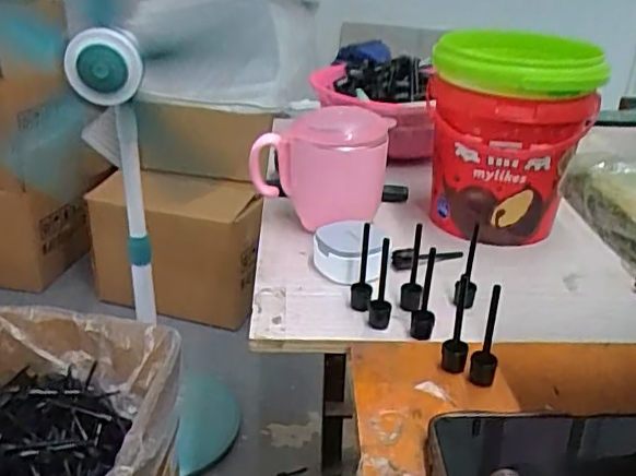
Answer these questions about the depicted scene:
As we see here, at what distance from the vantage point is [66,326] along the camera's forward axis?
2.919 ft

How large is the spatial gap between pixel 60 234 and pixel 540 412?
5.422ft

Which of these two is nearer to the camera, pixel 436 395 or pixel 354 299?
pixel 436 395

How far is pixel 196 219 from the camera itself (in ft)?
5.004

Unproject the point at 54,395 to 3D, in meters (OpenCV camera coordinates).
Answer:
(-0.341, 0.204, 0.851)

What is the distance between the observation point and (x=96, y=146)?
1.931 metres

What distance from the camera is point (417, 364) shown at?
402mm

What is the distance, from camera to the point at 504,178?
1.685ft

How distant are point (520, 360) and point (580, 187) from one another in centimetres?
12.3

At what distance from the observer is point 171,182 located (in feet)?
5.368

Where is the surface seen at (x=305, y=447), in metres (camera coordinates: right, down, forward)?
(-0.025, 0.412, 1.296)

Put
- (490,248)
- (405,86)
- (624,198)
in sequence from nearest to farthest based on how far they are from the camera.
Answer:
(624,198)
(490,248)
(405,86)

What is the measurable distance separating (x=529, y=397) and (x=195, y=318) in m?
1.393

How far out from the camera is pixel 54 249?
181.1 cm

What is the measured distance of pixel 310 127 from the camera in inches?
20.50

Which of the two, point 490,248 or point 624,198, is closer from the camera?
point 624,198

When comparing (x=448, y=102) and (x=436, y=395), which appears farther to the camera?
(x=448, y=102)

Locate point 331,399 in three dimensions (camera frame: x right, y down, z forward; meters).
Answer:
(0.024, 0.286, 1.168)

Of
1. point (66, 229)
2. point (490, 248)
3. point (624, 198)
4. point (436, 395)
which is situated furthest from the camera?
point (66, 229)

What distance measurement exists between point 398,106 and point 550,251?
0.664ft

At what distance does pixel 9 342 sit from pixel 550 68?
0.781 metres

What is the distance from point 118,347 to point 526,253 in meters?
0.564

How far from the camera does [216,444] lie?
143.0cm
